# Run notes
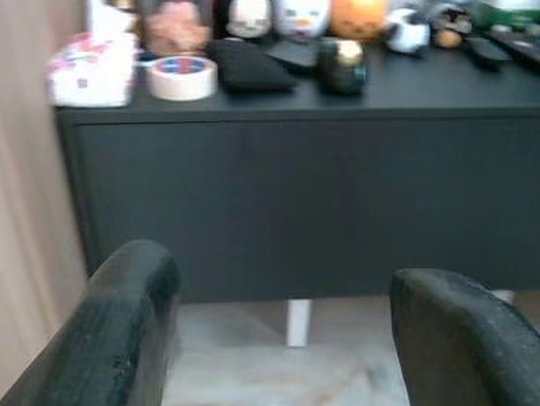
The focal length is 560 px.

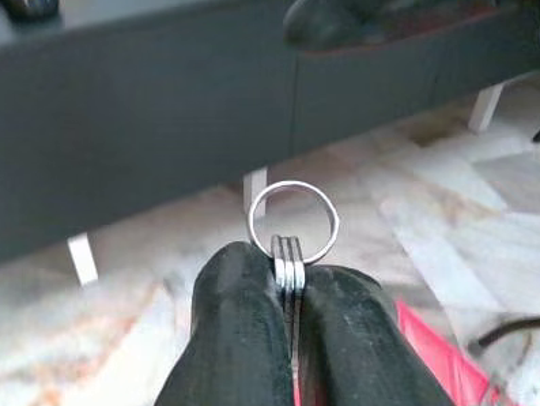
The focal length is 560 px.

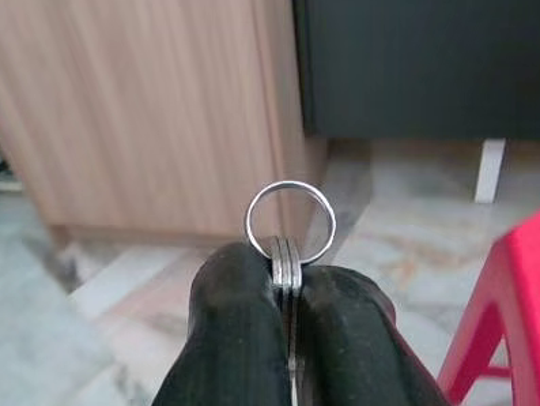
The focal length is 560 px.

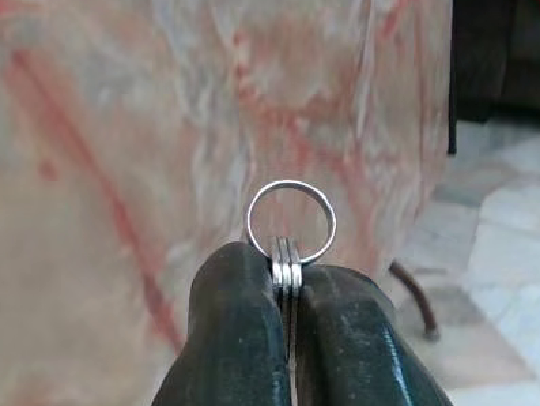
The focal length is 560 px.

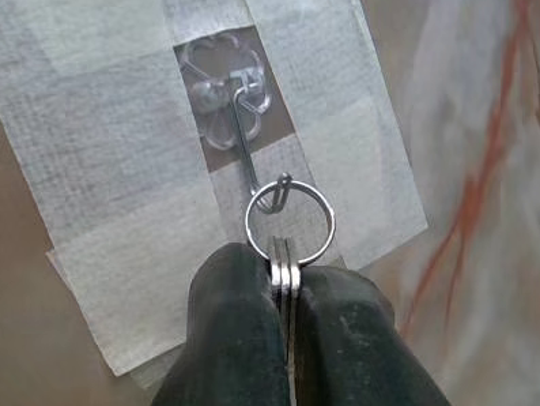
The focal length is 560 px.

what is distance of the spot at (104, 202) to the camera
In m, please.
0.106 m
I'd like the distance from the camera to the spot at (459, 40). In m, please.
0.171 m
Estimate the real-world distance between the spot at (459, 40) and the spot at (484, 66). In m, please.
0.016 m
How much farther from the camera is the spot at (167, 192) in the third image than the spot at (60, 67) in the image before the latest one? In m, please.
0.797 m
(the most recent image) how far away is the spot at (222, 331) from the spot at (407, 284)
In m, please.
0.108 m
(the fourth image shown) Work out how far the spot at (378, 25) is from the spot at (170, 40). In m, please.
0.365 m
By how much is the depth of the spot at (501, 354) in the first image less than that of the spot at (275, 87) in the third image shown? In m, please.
0.836 m
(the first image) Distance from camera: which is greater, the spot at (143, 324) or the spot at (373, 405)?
The spot at (373, 405)
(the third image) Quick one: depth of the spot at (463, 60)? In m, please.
0.965 m
